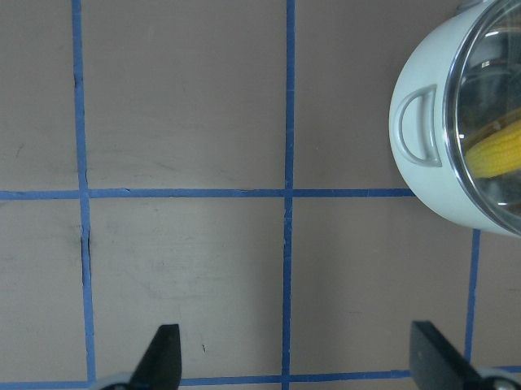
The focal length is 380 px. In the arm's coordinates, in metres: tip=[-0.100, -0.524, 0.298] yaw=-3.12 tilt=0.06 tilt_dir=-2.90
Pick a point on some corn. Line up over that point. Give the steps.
Corn: at (494, 156)
Going straight down, the gripper lands at: (259, 221)
Gap right in the image ≈ 0.232 m
Gap up in the image ≈ 0.077 m
Image right, in the arm's axes = (cos(yaw), sin(yaw)) = (cos(-3.12), sin(-3.12)) = (-1.000, -0.022)
Image up, in the arm's axes = (-sin(yaw), cos(yaw)) = (0.022, -1.000)
Move = gap right · image right + gap up · image up = 0.232 · (-1.000, -0.022) + 0.077 · (0.022, -1.000) = (-0.230, -0.082) m
New position = tip + move = (-0.100, -0.524) + (-0.230, -0.082) = (-0.330, -0.606) m
Length of the move = √((-0.230)² + (-0.082)²) = 0.244 m
Already lined up (within 0.02 m)? 0.244 ≥ 0.02, so no
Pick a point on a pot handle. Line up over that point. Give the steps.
Pot handle: at (426, 93)
Going straight down, the gripper lands at: (259, 221)
Gap right in the image ≈ 0.141 m
Gap up in the image ≈ 0.132 m
Image right, in the arm's axes = (cos(yaw), sin(yaw)) = (cos(-3.12), sin(-3.12)) = (-1.000, -0.022)
Image up, in the arm's axes = (-sin(yaw), cos(yaw)) = (0.022, -1.000)
Move = gap right · image right + gap up · image up = 0.141 · (-1.000, -0.022) + 0.132 · (0.022, -1.000) = (-0.138, -0.135) m
New position = tip + move = (-0.100, -0.524) + (-0.138, -0.135) = (-0.238, -0.659) m
Length of the move = √((-0.138)² + (-0.135)²) = 0.193 m
Already lined up (within 0.02 m)? 0.193 ≥ 0.02, so no
